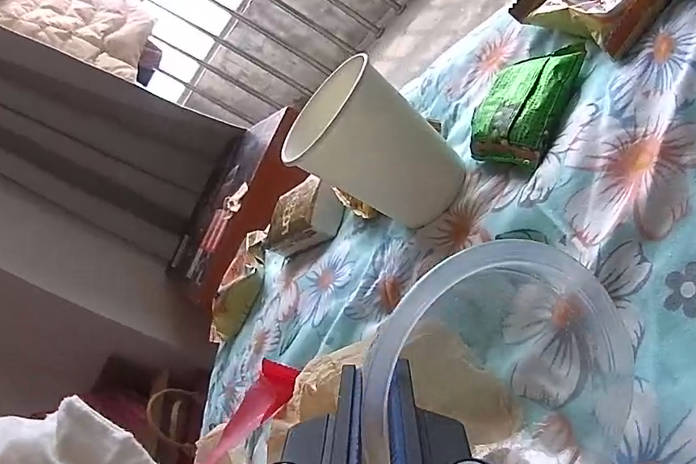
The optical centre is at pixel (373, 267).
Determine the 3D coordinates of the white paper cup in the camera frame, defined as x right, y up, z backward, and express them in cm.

(-0.5, 6.1, -23.9)

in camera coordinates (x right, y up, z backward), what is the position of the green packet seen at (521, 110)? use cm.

(7.6, 7.5, -23.5)

